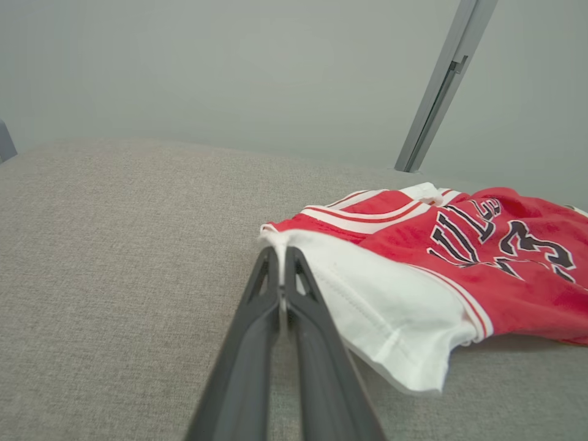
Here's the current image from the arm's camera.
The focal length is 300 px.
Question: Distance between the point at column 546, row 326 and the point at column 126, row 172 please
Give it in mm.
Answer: 410

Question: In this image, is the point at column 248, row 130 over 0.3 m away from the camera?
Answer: yes

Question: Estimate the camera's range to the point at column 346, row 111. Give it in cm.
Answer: 68.0

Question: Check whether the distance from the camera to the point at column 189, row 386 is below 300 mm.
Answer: yes

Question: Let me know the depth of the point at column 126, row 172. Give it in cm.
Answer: 33.9

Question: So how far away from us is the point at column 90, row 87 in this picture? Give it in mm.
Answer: 643

